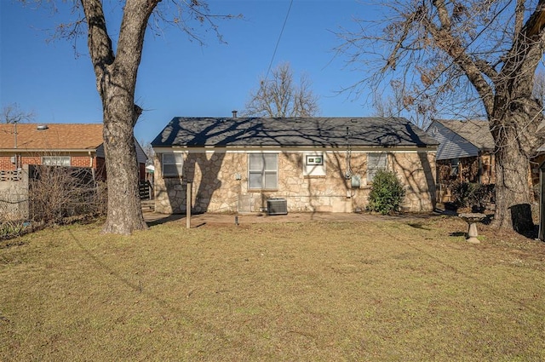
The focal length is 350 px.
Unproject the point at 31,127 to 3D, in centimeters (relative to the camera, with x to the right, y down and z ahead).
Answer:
(-1586, -353, 2284)

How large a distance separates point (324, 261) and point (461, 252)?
2822 mm

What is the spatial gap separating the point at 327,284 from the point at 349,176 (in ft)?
31.7

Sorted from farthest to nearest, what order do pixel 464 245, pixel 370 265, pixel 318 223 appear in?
1. pixel 318 223
2. pixel 464 245
3. pixel 370 265

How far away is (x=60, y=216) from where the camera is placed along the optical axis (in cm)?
965

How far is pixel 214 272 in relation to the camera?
17.3 ft

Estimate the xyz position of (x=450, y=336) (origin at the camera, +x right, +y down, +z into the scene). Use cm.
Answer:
(162, 142, 316)

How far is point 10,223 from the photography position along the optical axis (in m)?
8.05

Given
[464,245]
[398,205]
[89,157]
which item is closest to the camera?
[464,245]

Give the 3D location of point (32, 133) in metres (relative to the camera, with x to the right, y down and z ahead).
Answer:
(-15.12, -3.01, 21.92)

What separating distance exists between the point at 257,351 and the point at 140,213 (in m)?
6.61

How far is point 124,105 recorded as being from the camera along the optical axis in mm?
8422

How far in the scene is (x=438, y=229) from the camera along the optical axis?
952cm

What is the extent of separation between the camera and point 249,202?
13.7 metres

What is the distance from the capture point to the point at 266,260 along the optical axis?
20.0 feet

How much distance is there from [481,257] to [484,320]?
317 centimetres

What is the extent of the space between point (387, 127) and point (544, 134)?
24.1 ft

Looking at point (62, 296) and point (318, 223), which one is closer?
point (62, 296)

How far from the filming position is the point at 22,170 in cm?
936

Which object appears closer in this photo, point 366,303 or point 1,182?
point 366,303

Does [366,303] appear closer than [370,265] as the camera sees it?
Yes

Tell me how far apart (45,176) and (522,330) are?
10.8 m

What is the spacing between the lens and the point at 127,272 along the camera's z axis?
5.28 meters
